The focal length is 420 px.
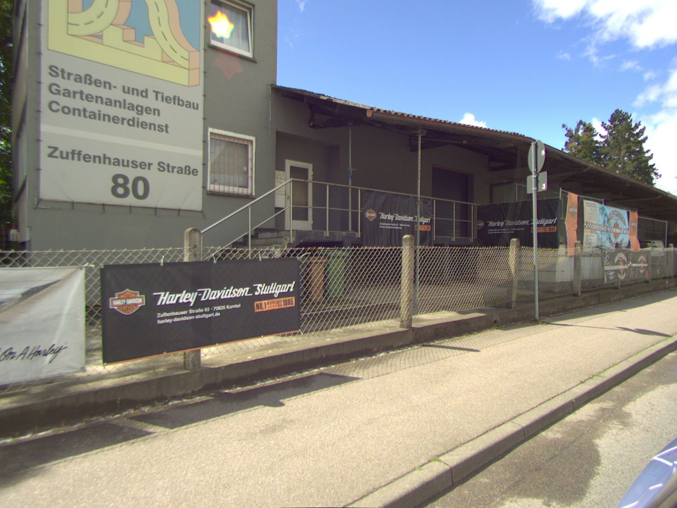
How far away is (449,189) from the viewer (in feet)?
52.2

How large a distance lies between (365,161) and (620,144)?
2639 inches

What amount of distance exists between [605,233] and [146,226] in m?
13.7

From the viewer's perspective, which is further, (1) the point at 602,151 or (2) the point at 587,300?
(1) the point at 602,151

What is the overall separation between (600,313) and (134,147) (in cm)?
1008

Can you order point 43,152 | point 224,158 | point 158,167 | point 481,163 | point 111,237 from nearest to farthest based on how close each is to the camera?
point 43,152
point 111,237
point 158,167
point 224,158
point 481,163

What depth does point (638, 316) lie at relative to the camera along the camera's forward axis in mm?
8701

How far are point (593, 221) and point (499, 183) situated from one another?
4.98 m

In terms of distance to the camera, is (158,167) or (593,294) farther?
(593,294)

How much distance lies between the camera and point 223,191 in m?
9.60

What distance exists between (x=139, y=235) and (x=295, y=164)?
184 inches

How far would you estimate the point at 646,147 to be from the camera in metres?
75.1

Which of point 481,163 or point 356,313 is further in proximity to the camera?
point 481,163

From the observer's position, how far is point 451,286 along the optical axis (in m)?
12.0

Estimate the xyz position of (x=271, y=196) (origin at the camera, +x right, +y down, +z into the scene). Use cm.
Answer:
(-169, -139, 1045)

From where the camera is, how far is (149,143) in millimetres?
8572

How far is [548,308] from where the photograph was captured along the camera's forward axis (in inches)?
339

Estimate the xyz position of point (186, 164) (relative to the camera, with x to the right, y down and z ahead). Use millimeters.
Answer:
(-3315, -1873, 9053)

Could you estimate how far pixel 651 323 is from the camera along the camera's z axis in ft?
26.1

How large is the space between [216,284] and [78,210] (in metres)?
5.37

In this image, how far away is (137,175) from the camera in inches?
330

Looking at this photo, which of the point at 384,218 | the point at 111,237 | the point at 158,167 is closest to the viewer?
the point at 111,237

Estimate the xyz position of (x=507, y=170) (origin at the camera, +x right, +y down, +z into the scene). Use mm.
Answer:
(7256, -3427, 18117)
